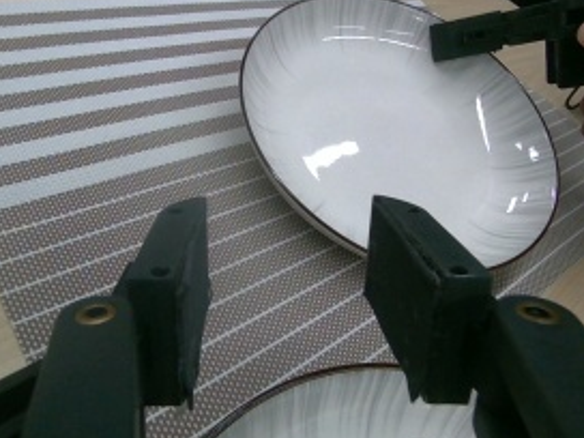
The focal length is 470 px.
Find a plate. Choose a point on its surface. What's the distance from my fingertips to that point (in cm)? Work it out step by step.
Where the fingertips would meet: pixel (284, 237), depth ≈ 11.4 cm
Plate: pixel (376, 121), depth ≈ 28.6 cm
Forward = object depth - fingertip depth = 28.6 - 11.4 = 17.2 cm
Right of the fingertips ≈ 7.1 cm
Down from the fingertips ≈ -6.0 cm
Total distance = √(forward² + right² + down²) = √(17.2² + 7.1² + (-6.0)²) = 19.6 cm
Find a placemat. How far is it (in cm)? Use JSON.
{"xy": [76, 91], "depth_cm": 24.5}
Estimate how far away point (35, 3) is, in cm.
28.3
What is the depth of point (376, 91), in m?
0.295
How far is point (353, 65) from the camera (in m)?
0.295
